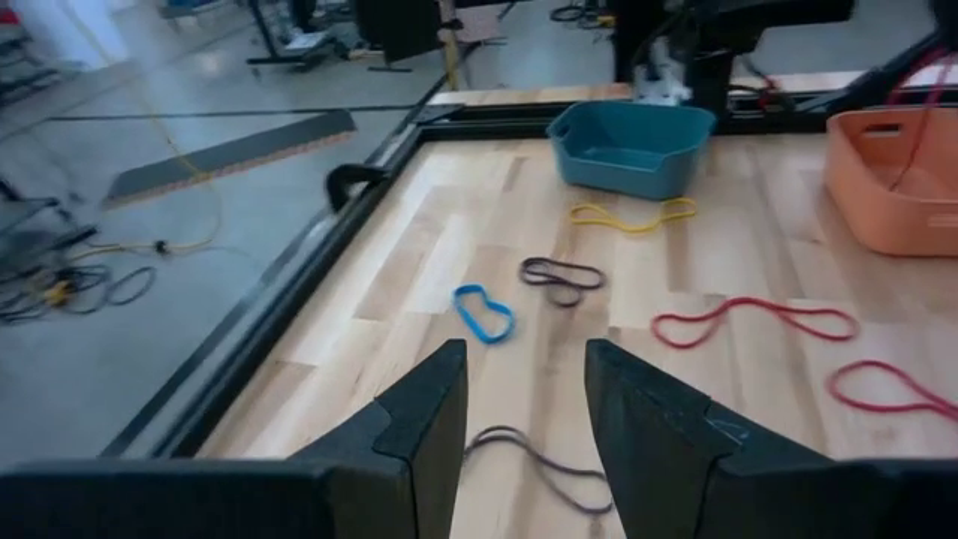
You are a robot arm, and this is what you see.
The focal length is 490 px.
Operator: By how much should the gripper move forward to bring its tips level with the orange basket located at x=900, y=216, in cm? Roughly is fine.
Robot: 26 cm.
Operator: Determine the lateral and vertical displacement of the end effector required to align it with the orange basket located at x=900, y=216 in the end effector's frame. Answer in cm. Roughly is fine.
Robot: Right: 30 cm, down: 3 cm.
